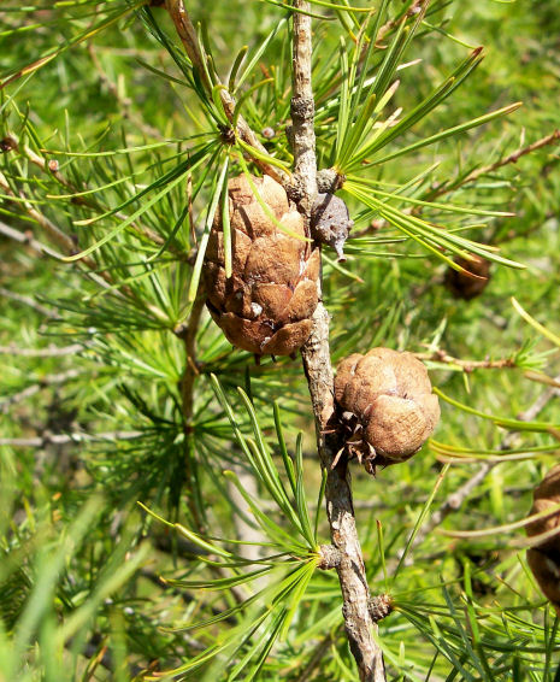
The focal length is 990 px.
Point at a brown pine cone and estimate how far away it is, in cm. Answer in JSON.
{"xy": [261, 271], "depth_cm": 16.5}
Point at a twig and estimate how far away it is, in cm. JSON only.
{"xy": [80, 200], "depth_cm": 20.1}
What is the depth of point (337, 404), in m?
0.175
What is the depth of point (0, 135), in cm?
19.0
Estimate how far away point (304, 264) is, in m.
0.169
